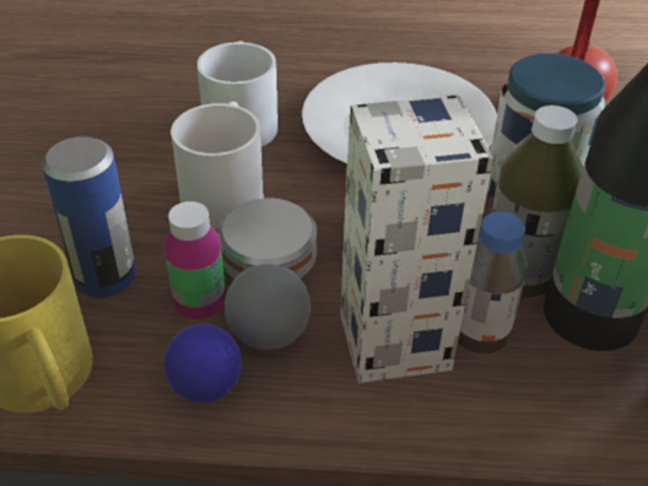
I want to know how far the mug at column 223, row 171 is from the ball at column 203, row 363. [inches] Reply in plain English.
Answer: The direct distance between the mug at column 223, row 171 and the ball at column 203, row 363 works out to 7.7 in.
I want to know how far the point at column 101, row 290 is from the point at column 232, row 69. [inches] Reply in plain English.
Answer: The direct distance between the point at column 101, row 290 and the point at column 232, row 69 works out to 11.7 in.
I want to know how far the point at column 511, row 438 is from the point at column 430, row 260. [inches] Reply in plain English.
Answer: The direct distance between the point at column 511, row 438 and the point at column 430, row 260 works out to 5.9 in.
